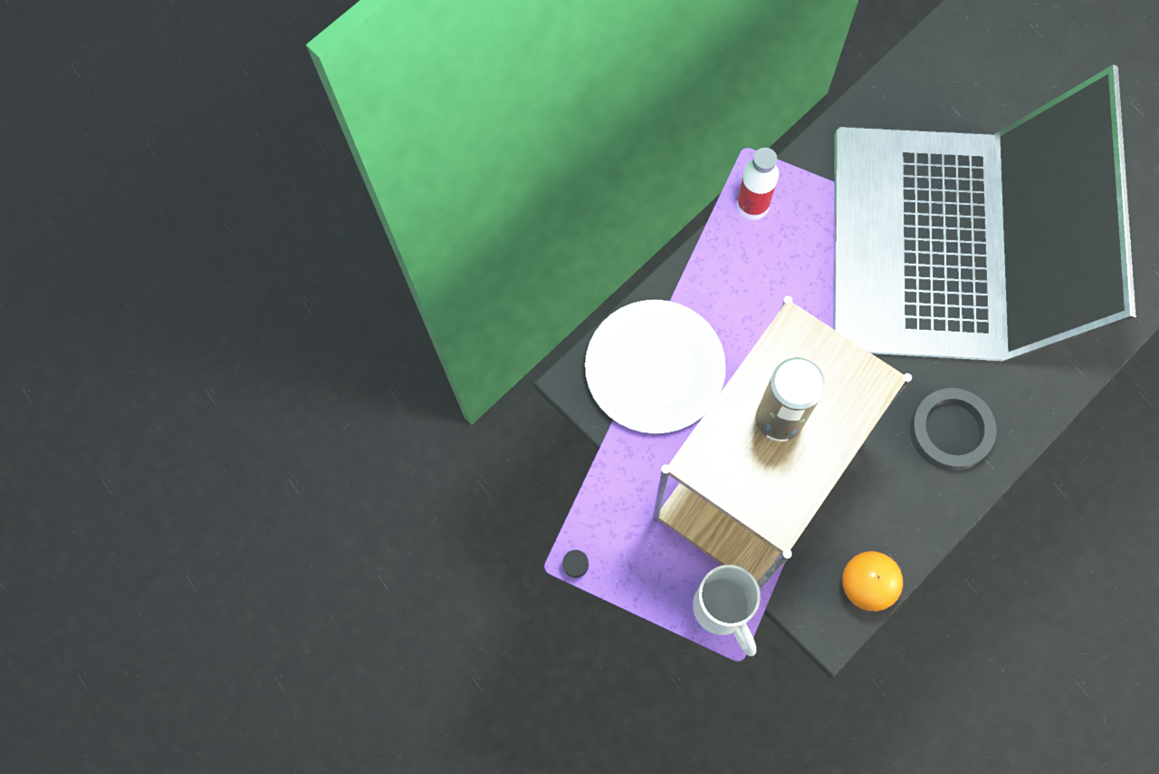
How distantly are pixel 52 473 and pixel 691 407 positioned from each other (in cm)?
150.4

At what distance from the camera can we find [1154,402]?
95.61 inches

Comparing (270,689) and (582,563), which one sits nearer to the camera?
(582,563)

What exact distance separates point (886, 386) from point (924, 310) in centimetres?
34.9

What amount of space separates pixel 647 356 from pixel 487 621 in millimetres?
920

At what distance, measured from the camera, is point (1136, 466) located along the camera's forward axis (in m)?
2.391

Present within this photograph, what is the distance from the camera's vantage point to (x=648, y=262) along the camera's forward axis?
2.543 m

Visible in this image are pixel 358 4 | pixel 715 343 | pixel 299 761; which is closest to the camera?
pixel 358 4

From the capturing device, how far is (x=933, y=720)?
225.7cm

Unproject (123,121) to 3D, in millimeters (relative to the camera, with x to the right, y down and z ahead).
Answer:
(-1019, -592, 2670)

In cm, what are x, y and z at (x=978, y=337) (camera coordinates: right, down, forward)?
(53.2, -6.6, 159.4)

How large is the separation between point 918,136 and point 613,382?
1.842 ft

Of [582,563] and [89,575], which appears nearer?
[582,563]

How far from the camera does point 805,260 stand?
1.645 meters

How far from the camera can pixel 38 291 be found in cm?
255.4

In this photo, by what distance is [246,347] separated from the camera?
2.507 meters

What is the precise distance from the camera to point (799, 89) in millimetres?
2467
